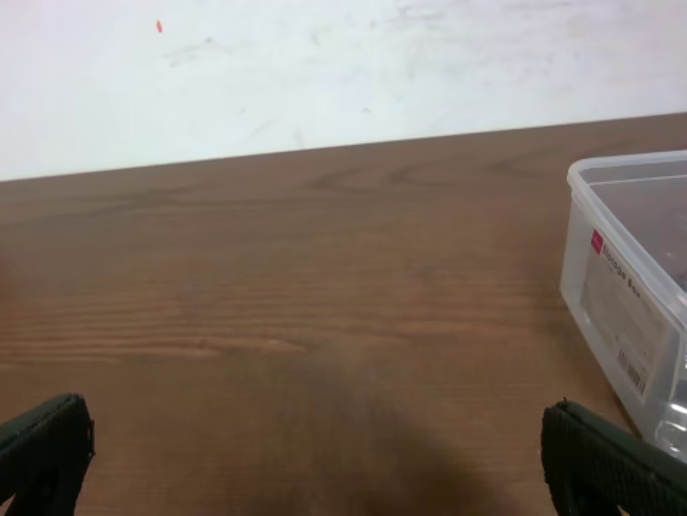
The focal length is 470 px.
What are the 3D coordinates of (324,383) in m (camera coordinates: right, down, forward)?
(-0.013, 0.081, 0.301)

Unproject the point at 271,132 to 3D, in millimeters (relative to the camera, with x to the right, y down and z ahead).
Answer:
(-93, -160, 591)

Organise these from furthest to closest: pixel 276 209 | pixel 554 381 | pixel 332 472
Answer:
pixel 276 209, pixel 554 381, pixel 332 472

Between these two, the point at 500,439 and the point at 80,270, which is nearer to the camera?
the point at 500,439

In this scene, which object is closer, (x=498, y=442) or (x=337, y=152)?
(x=498, y=442)

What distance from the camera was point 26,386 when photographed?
1.041 feet

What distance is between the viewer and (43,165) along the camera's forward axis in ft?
2.00

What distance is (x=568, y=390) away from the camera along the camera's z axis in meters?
0.28

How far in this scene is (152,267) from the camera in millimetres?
423

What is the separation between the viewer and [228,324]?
35.3 cm

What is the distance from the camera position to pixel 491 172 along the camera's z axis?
51.4 cm

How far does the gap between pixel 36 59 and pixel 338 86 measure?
0.36 metres

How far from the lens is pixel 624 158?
0.30 meters

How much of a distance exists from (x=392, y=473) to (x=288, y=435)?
0.06 metres

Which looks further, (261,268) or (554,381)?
(261,268)

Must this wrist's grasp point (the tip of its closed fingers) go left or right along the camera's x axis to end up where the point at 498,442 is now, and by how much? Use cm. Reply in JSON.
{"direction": "right", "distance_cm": 9.1}

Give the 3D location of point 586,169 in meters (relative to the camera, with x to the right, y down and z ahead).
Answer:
(0.149, -0.054, 0.294)

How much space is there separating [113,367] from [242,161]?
34.1 cm

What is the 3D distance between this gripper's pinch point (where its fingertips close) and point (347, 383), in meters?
0.21

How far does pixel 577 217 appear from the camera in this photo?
287 mm

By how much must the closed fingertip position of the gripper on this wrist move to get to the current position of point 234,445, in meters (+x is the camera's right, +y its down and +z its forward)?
(-0.058, 0.076, 0.174)

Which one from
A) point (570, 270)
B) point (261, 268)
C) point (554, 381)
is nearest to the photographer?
point (554, 381)

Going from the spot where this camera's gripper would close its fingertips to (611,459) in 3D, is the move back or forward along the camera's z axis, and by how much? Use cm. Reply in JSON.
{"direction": "back", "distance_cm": 2.0}

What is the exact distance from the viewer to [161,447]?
0.888ft

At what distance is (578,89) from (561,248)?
0.28 metres

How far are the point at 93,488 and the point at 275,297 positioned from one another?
17.8 centimetres

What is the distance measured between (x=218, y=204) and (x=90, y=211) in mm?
156
